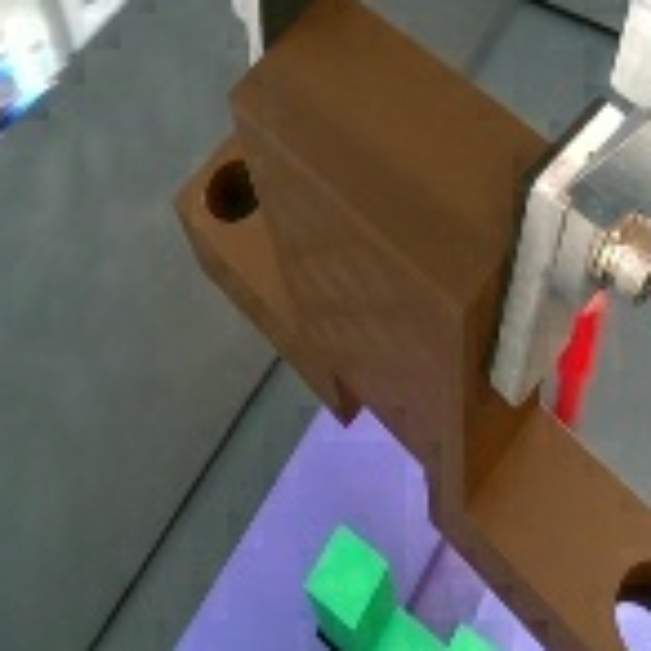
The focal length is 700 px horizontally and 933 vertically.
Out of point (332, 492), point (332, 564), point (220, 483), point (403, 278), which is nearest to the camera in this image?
point (403, 278)

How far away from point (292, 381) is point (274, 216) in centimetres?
34.7

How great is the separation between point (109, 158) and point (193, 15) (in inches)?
3.96

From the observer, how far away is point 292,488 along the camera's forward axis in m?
0.421

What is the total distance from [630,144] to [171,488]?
0.419m

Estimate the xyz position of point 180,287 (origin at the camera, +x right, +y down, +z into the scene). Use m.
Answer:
(-0.100, -0.019, 0.490)

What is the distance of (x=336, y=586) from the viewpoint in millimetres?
333

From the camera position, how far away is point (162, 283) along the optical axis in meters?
0.484

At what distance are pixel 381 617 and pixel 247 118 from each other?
0.815ft

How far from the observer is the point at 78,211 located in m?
0.457

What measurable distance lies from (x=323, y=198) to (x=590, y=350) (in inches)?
12.38

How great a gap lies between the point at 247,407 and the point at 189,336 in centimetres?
6.0

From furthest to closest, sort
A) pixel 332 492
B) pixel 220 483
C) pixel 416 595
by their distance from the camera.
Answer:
1. pixel 220 483
2. pixel 332 492
3. pixel 416 595

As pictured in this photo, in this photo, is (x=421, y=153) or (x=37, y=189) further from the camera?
(x=37, y=189)

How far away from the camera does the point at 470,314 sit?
0.420ft

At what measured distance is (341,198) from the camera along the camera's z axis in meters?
0.141

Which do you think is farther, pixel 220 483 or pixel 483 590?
pixel 220 483

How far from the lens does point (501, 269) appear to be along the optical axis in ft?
0.425

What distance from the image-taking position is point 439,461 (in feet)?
0.595

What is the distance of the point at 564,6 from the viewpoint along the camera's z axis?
0.648m

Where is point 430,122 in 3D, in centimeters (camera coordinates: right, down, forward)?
(2.2, -3.1, 14.5)

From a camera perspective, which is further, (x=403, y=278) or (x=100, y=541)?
(x=100, y=541)

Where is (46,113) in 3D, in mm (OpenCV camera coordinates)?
(-174, -99, 449)
